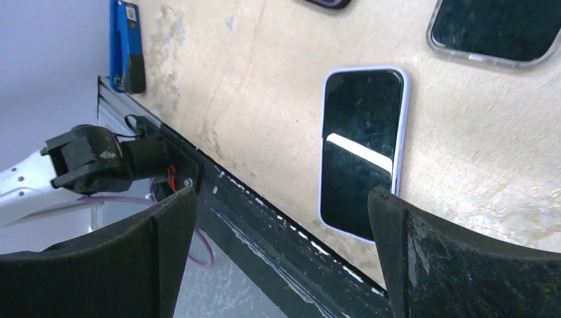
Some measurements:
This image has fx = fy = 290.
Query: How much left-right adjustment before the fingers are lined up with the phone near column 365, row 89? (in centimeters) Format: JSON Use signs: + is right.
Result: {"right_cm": 6.8}
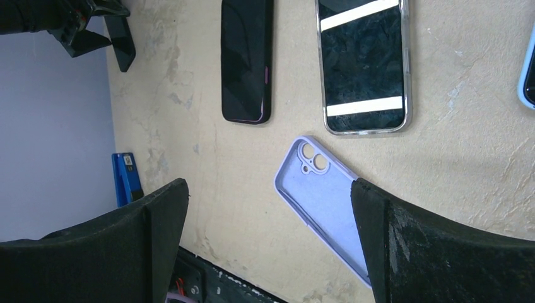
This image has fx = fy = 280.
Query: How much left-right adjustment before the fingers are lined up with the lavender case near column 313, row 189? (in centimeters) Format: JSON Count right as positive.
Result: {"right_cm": 4.3}
